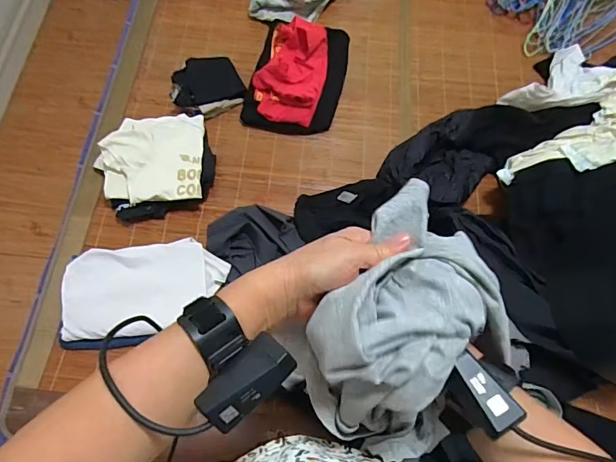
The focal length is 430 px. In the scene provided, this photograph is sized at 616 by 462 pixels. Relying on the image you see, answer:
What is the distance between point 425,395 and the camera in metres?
0.31

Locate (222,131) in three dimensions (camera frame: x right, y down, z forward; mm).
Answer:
(-208, -240, 1051)

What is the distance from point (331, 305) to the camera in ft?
1.10

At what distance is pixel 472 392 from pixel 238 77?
0.95 m

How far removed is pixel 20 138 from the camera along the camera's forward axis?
1574 millimetres

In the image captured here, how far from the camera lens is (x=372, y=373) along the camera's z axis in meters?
0.31

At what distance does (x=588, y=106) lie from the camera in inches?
39.54

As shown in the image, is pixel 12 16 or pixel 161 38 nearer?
pixel 161 38

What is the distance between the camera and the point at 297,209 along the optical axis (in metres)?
0.96

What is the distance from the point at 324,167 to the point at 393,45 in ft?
1.48

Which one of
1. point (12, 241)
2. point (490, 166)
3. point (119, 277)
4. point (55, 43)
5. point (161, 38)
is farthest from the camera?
point (55, 43)

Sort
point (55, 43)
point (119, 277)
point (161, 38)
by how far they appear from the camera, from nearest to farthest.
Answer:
1. point (119, 277)
2. point (161, 38)
3. point (55, 43)

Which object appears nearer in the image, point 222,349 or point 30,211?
point 222,349

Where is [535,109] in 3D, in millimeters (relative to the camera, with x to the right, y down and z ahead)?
(544, -290, 1057)

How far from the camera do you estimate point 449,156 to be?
39.40 inches

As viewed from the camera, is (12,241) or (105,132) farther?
(12,241)

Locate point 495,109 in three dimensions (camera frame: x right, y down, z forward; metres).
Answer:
(0.452, -0.292, 1.065)

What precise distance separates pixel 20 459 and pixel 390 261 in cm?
27.4

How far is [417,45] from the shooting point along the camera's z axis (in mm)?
1194

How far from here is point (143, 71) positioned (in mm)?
1120

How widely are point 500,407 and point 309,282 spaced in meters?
0.17

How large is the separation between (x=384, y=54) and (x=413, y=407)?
42.49 inches

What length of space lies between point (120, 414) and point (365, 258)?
0.21 metres
